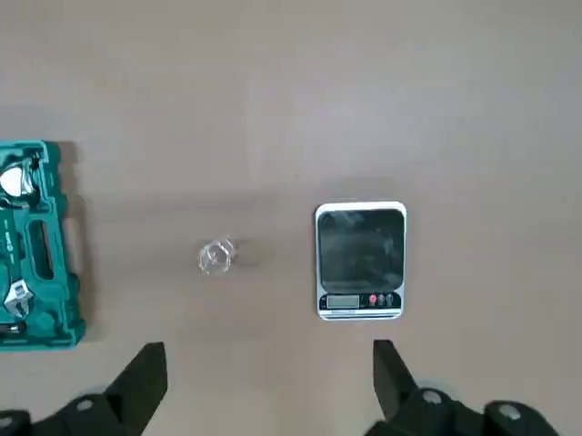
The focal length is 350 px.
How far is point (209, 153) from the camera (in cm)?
57.7
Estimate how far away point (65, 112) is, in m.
0.566
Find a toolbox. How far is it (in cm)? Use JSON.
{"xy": [39, 304], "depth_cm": 57.2}
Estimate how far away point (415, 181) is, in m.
0.580
